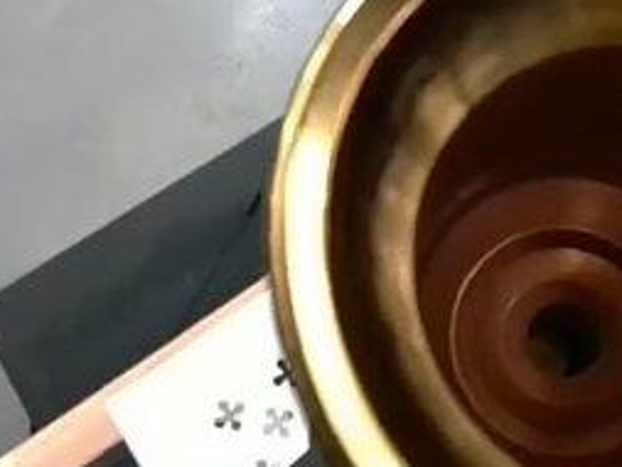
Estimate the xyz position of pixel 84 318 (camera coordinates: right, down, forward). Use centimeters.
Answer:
(-17.6, 6.7, 66.6)

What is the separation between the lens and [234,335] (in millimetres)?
187

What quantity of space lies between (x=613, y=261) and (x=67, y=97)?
1.312 m

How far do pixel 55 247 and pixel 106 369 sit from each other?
65.0 centimetres

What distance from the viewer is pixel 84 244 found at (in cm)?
68.6

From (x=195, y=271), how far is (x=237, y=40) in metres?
0.737

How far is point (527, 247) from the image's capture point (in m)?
0.097

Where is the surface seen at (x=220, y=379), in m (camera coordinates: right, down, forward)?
(-0.020, 0.033, 0.185)

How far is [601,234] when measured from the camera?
96 mm

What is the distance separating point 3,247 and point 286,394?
1.180 m

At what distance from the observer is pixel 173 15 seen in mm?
1332

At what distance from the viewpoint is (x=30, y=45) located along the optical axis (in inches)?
53.25

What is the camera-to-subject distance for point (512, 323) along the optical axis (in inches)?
3.75

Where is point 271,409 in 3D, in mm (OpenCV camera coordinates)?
(-8, 39, 182)

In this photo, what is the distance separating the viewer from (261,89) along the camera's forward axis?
128.1 centimetres

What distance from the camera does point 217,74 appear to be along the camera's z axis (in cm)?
129.6
